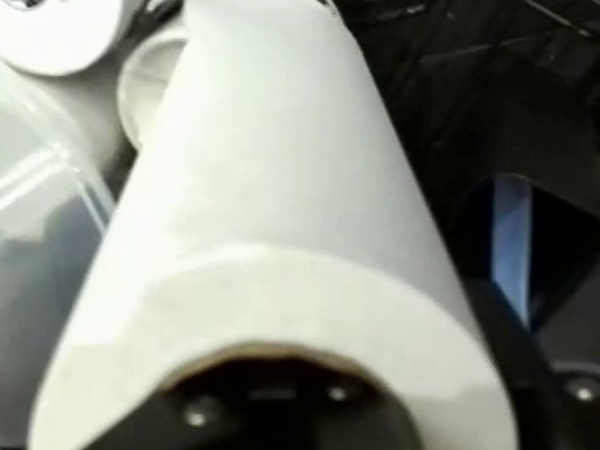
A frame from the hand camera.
the roll at <277, 155> distance from viewpoint: 0.154 m
the spot at pixel <188, 435> depth estimate: 0.112 m
camera range to the spot at pixel <17, 185>: 0.360 m
the spot at pixel <18, 359> depth estimate: 0.365 m
the spot at pixel <301, 233> camera range: 0.128 m
larger camera distance the spot at pixel <512, 142> or the spot at pixel <307, 353>: The spot at pixel <512, 142>
depth at the spot at pixel <158, 310>: 0.122 m
